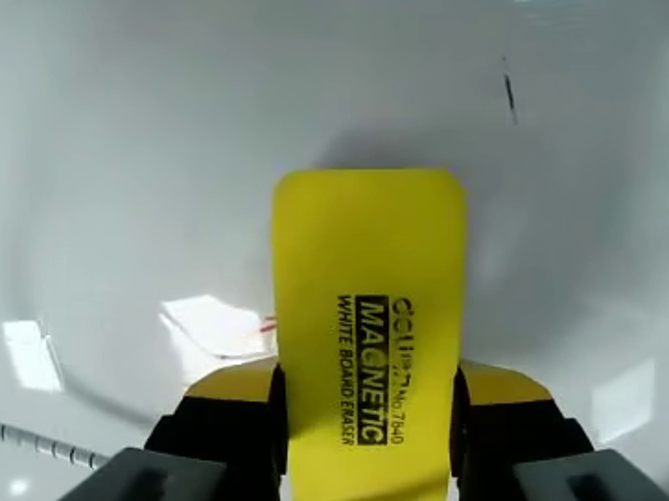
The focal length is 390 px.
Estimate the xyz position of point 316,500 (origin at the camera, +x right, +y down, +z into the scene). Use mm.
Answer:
(-7, 74, 97)

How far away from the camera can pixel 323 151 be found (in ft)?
0.400

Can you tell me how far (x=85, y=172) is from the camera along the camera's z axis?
0.131m

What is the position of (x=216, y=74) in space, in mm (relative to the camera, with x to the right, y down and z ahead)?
(-43, -60, 122)

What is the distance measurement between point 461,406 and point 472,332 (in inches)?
1.77

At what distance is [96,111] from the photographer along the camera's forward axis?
0.419 feet

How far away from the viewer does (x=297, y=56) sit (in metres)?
0.118

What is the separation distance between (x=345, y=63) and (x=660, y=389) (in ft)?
0.634

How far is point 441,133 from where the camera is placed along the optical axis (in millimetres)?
118

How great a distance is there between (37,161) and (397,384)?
0.553ft

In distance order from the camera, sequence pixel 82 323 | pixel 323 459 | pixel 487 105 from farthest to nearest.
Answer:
pixel 82 323, pixel 487 105, pixel 323 459

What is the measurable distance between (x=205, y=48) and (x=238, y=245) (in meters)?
0.072

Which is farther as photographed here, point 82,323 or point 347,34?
point 82,323

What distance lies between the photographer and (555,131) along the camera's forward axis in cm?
11.3

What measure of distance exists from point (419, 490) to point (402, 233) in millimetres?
75

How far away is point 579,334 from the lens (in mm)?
122

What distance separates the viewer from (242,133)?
0.124m

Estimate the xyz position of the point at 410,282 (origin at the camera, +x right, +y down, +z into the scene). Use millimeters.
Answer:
(17, 8, 88)

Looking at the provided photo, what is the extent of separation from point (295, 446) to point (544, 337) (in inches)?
3.62

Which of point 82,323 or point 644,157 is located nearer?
point 644,157

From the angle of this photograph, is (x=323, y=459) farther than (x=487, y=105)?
No

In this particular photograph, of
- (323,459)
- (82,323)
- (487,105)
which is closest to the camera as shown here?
(323,459)

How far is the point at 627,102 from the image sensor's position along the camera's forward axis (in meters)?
0.108
